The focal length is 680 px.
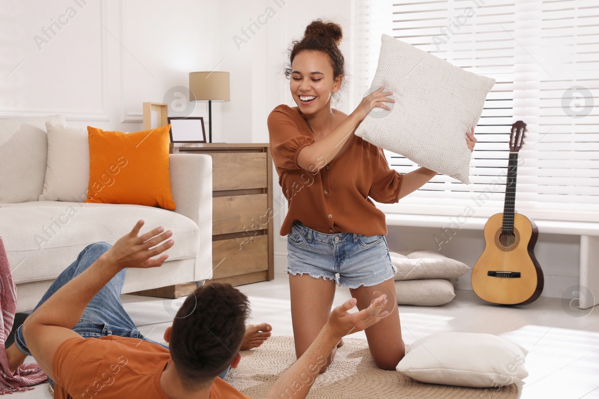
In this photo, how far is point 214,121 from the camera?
4.48 metres

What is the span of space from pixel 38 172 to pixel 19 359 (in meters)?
1.33

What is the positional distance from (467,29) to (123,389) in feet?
10.6

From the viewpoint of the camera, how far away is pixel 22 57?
338 cm

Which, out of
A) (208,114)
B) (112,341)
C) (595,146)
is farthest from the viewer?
(208,114)

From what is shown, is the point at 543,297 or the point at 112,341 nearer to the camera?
the point at 112,341

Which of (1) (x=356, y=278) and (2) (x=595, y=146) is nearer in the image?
(1) (x=356, y=278)

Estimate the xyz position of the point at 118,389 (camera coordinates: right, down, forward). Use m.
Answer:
(-0.36, 0.37, 1.32)

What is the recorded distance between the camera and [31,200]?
122 inches

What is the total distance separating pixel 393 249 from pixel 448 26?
1.36 meters

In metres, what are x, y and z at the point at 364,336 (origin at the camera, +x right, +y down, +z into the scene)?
(0.28, 0.59, 2.92)

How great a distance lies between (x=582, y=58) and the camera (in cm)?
367

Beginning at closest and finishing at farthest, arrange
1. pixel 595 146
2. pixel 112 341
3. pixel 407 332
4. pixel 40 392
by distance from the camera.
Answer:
1. pixel 112 341
2. pixel 40 392
3. pixel 407 332
4. pixel 595 146

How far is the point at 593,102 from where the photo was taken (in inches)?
144

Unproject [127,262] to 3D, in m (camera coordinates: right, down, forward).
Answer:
(-0.31, 0.11, 1.22)

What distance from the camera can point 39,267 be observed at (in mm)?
2386

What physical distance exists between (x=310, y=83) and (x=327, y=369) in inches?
37.7

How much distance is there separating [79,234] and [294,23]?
2.33m

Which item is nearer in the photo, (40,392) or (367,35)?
(40,392)

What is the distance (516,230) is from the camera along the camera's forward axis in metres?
3.51

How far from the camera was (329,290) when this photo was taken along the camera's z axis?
2.22 m

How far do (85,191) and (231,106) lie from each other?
1479 millimetres

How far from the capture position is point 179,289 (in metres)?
3.49
